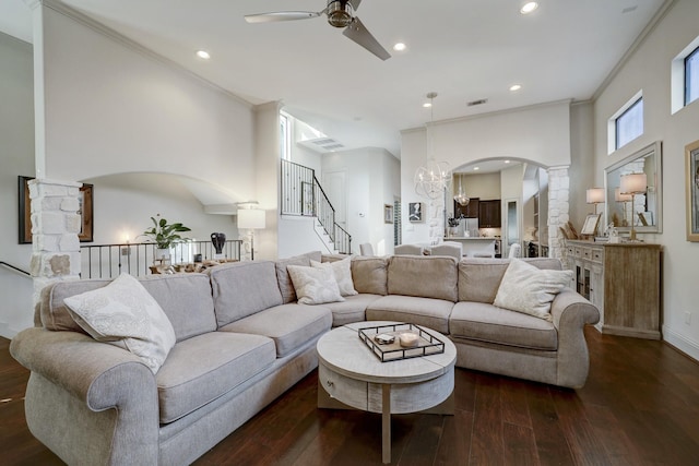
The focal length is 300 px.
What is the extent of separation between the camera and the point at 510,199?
10039 mm

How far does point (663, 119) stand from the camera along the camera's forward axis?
3.24 m

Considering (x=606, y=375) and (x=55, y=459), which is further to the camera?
(x=606, y=375)

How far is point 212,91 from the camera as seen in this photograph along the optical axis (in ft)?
15.7

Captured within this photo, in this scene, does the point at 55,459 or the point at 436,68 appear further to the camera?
the point at 436,68

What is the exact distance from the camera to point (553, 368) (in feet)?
7.47

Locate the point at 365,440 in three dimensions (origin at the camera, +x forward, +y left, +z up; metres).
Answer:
(1.73, -0.09, -1.18)

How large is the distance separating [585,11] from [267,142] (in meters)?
4.65

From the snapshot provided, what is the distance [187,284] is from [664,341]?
4690 mm

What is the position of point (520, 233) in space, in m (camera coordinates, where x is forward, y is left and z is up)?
(9.46, -5.31, 0.00)

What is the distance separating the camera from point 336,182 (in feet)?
30.0

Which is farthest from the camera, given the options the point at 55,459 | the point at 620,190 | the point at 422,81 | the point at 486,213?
the point at 486,213

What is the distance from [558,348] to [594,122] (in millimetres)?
4832

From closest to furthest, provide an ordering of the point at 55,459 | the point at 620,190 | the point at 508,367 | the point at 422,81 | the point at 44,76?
1. the point at 55,459
2. the point at 508,367
3. the point at 44,76
4. the point at 620,190
5. the point at 422,81

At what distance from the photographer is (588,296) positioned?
161 inches

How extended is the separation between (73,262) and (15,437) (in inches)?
70.0

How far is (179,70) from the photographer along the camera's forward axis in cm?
424

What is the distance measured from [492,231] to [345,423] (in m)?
10.6

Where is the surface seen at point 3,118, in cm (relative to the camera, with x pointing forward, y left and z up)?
(360, 409, 136)

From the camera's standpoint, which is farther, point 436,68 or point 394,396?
point 436,68

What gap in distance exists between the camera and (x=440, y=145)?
6164 mm

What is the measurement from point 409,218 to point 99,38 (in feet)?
18.1

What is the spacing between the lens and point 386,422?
5.20 feet
